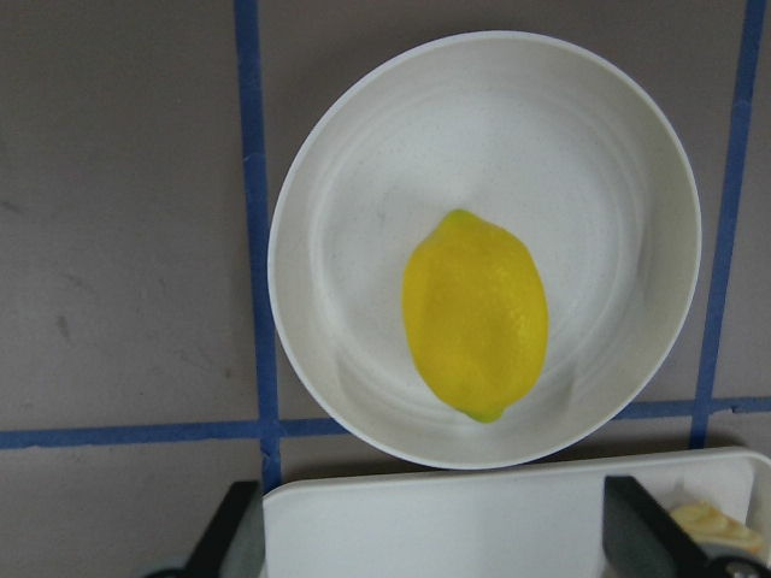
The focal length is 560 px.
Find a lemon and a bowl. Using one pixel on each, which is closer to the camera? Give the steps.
Lemon: at (475, 312), depth ≈ 22.7 cm
Bowl: at (521, 129), depth ≈ 25.8 cm
Comparison: 22.7 < 25.8
Answer: lemon
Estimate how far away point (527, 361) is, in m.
0.228
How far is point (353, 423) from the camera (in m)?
0.262
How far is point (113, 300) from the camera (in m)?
0.262
